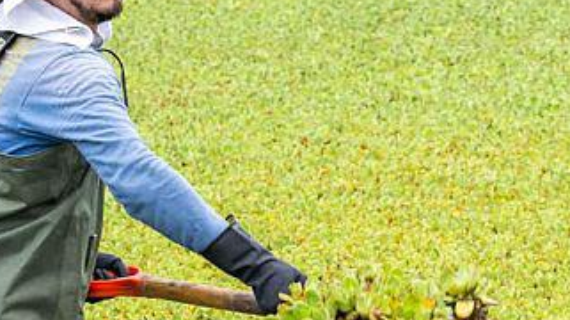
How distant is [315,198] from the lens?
22707mm

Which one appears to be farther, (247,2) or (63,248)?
(247,2)

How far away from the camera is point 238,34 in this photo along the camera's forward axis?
107ft

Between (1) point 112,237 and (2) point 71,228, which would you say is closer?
(2) point 71,228

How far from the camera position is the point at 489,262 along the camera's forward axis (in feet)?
66.5

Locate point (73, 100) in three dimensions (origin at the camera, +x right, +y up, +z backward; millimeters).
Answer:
(-555, 156, -9456)

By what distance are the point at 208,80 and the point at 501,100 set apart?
2.91 meters

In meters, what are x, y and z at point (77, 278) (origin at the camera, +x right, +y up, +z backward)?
(-0.58, -0.33, -10.00)

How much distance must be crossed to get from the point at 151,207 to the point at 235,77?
20.2m

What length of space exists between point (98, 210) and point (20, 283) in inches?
18.5

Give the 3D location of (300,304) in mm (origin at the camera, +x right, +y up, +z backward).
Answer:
(43, -388, -9658)

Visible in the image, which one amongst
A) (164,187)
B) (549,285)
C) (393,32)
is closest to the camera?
(164,187)

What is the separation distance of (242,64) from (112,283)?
19479 mm

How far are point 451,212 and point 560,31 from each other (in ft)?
33.5

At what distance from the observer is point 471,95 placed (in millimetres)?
27824

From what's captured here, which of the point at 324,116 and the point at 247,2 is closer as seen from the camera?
the point at 324,116

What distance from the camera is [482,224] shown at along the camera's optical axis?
21.7 m

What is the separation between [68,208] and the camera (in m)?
9.79

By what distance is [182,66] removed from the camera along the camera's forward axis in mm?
30397

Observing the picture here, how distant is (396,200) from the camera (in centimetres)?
2260

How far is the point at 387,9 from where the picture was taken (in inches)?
1342

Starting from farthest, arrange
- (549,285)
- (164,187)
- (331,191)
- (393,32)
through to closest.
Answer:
(393,32) > (331,191) > (549,285) > (164,187)

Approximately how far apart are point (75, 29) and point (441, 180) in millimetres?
13596
